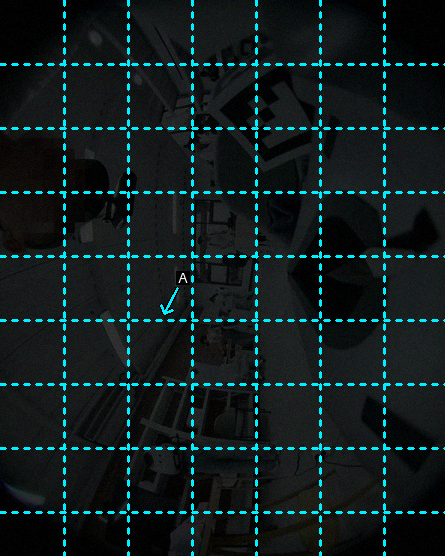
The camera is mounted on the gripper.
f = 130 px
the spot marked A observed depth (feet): 13.9
